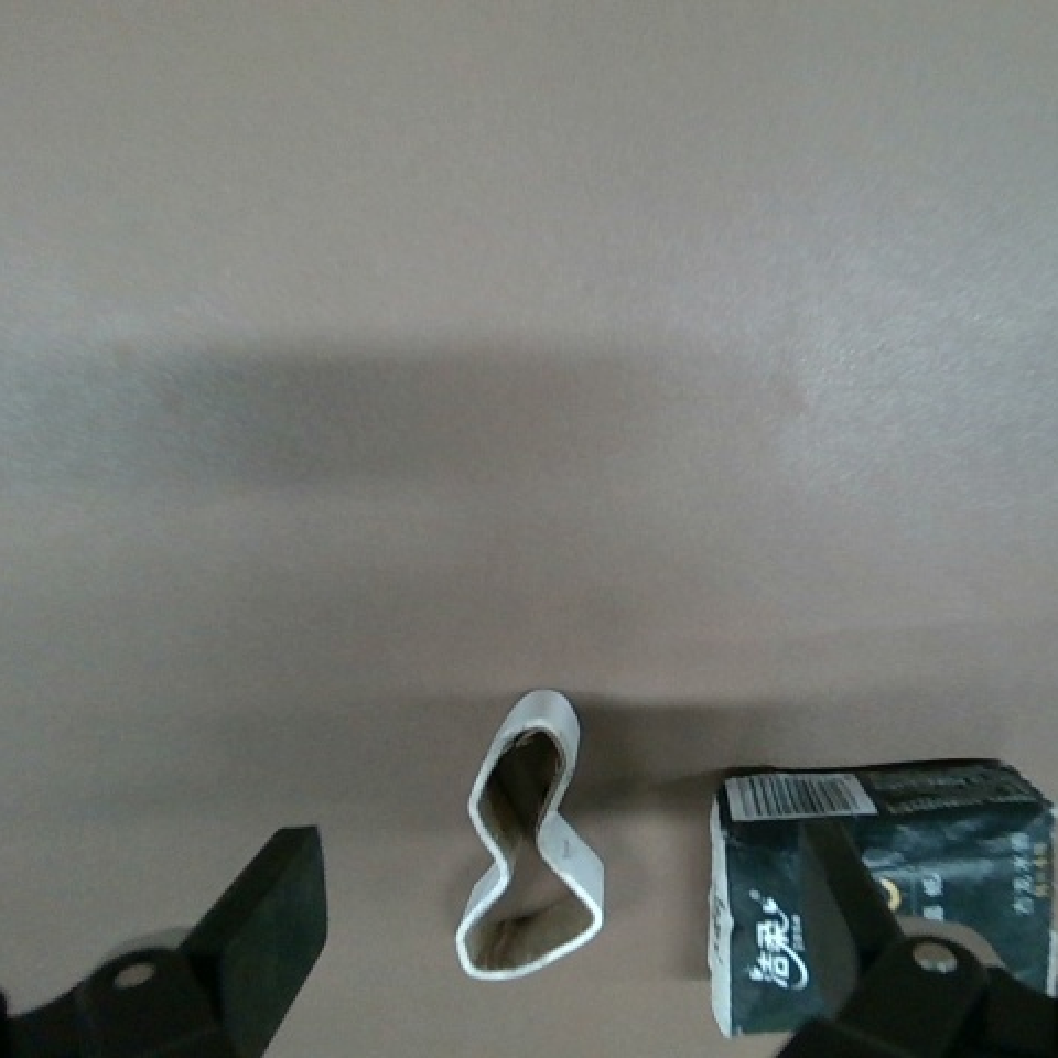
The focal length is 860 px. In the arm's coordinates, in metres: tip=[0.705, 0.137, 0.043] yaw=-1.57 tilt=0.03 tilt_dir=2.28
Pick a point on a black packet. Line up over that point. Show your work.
Black packet: pixel (953, 836)
Spot straight below the gripper: (570, 789)
Gap right in the image ≈ 0.081 m
Gap up in the image ≈ -0.007 m
Image right, in the arm's axes = (cos(yaw), sin(yaw)) = (cos(-1.57), sin(-1.57)) = (0.001, -1.000)
Image up, in the arm's axes = (-sin(yaw), cos(yaw)) = (1.000, 0.001)
Move = gap right * image right + gap up * image up = 0.081 * (0.001, -1.000) + (-0.007) * (1.000, 0.001) = (-0.007, -0.081) m
New position = tip + move = (0.705, 0.137) + (-0.007, -0.081) = (0.698, 0.056) m
Distance to move = sqrt((-0.007)^2 + (-0.081)^2) = 0.081 m
Lined up before moving (within 0.02 m)? 0.081 >= 0.02, so no
